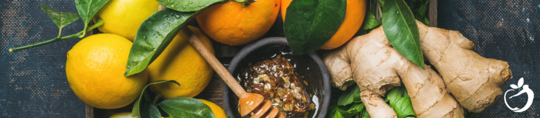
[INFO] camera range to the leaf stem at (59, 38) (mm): 302
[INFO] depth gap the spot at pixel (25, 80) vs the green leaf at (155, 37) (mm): 110
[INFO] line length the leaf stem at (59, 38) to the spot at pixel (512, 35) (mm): 506
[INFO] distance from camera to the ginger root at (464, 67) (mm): 286
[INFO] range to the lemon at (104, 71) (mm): 291
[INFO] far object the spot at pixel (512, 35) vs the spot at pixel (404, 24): spot at pixel (512, 35)
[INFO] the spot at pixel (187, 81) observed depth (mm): 325
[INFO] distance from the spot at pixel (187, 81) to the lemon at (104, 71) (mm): 74
